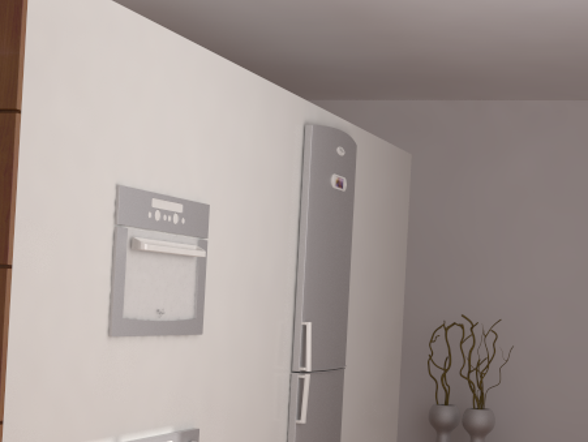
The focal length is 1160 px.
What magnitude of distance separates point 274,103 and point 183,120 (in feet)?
2.58

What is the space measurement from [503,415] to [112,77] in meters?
4.47

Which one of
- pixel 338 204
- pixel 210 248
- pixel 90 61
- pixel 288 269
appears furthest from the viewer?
pixel 338 204

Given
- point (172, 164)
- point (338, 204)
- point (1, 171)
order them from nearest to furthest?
1. point (1, 171)
2. point (172, 164)
3. point (338, 204)

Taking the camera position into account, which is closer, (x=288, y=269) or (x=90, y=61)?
(x=90, y=61)

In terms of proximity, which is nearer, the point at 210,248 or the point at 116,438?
the point at 116,438

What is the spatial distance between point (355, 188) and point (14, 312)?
9.04ft

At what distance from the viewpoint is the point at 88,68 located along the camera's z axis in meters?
3.38

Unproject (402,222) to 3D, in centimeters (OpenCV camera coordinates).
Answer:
(60, 1, 637)

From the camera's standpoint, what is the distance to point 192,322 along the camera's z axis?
3993 mm

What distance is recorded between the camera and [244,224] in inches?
173

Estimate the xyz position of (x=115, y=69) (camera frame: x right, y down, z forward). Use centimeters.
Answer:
(-52, -44, 352)

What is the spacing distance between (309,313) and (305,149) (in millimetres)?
697

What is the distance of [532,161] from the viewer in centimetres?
729

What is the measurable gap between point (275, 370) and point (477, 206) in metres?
3.04

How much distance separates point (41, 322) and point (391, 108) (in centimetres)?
478

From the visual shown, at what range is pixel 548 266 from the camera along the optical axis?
23.6 feet

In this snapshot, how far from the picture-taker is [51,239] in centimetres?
322

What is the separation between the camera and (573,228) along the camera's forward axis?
7.16 m

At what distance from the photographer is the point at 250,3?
5.41 meters

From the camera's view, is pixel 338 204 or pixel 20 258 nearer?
pixel 20 258

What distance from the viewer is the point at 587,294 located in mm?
7093

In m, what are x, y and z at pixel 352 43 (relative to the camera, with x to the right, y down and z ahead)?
(0.31, -0.92, 6.08)
